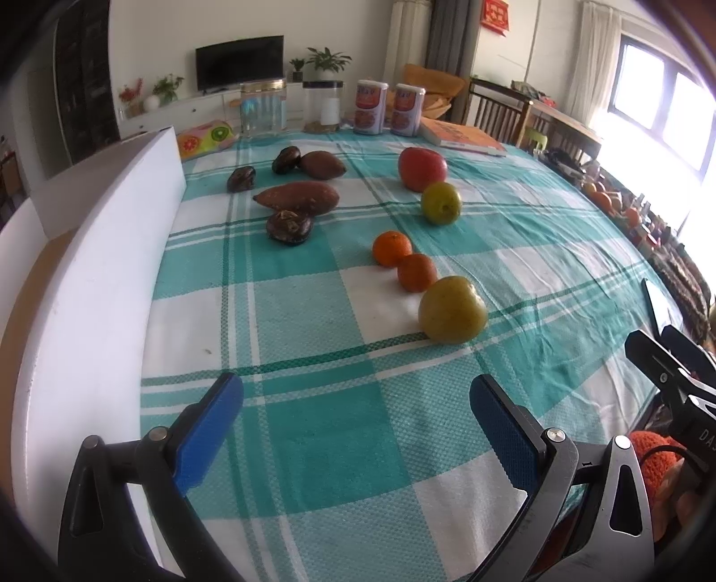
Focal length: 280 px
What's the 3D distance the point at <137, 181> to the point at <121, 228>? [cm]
5.8 cm
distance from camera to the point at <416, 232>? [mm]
285 mm
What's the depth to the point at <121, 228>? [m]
0.149 m
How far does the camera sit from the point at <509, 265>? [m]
0.268 m
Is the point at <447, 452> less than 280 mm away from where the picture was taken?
yes
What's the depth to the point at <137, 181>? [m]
0.173 m
